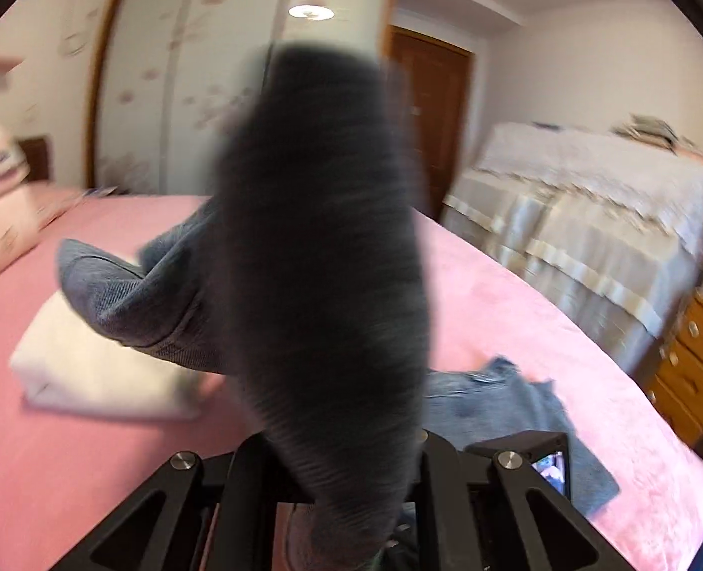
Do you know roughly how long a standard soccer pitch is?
About 105 metres

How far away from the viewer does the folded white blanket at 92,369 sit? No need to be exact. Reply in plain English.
Roughly 9 in from the viewpoint.

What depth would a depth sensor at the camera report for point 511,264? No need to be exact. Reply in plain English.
52 in from the camera.

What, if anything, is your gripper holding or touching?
It seems to be holding a dark grey piece of fabric, which is blurred by motion.

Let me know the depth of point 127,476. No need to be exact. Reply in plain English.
Estimated at 7 in.

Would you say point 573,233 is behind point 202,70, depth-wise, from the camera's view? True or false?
false

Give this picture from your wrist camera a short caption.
Handling clothes over a pink bed

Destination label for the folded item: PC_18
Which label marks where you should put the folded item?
The folded item should go to PC_18.

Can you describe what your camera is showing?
A blurred dark grey piece of fabric rises in front of black gripper jaws over a pink-covered bed, with blue denim-like cloth and a folded white item on the bed, and a wardrobe and brown door behind.

